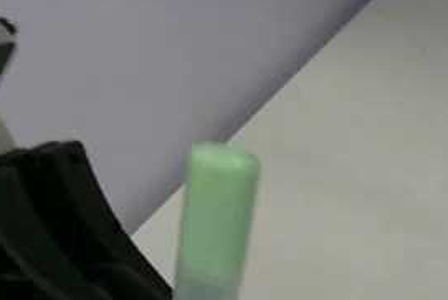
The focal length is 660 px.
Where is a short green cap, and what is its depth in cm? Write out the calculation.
Location: (222, 171)
Edge pixels: (206, 280), (227, 146)
Span in pixels = √((227 − 206)² + (280 − 146)²) = 136 px
Real span ≈ 4.4 cm
Depth = focal length × real span ÷ span in pixels = 660 × 4.4 ÷ 136 = 21.4 cm
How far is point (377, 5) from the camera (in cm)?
79.3
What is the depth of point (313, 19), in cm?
78.4
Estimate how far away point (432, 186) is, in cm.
57.7
